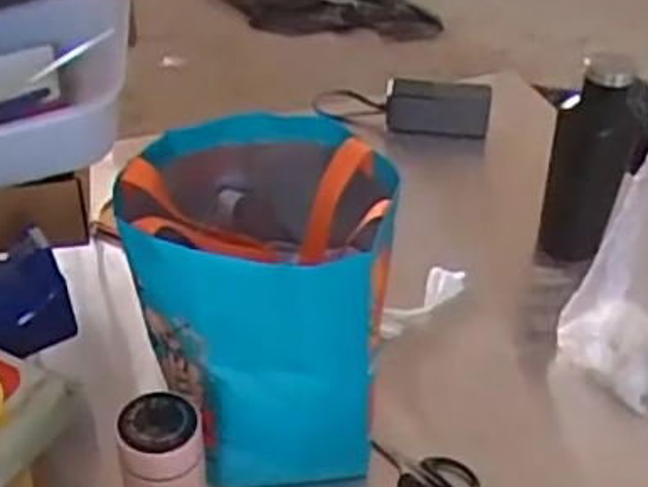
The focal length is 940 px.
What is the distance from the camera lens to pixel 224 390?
2.397 ft

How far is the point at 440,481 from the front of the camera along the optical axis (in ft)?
2.652

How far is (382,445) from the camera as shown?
2.718ft

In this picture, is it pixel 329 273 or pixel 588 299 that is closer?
pixel 329 273

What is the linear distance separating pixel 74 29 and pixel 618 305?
686 mm

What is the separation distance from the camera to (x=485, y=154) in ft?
4.134

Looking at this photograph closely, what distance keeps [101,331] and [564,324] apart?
0.498 m

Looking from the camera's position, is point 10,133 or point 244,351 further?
point 10,133

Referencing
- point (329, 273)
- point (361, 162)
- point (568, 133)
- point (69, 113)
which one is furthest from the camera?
point (568, 133)

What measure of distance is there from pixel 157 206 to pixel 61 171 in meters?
0.206

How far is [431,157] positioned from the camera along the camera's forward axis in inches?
49.73

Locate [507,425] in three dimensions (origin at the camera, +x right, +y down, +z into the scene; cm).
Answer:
(16.6, 16.5, 86.2)

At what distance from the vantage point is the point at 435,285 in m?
1.016

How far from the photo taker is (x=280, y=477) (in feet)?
2.587

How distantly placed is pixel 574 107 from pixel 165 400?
0.522 m

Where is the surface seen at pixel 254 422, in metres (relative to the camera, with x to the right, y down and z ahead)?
(-0.055, 0.143, 0.746)

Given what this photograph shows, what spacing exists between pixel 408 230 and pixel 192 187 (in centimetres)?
47.4

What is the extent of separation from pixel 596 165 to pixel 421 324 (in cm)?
25.7

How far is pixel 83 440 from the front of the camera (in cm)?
94.9

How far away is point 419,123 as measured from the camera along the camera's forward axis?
1.272 metres

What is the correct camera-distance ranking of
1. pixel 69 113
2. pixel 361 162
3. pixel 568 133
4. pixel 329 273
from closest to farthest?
1. pixel 329 273
2. pixel 361 162
3. pixel 69 113
4. pixel 568 133

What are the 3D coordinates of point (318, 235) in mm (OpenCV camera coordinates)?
(-5, -7, 845)

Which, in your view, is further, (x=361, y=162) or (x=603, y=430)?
(x=603, y=430)
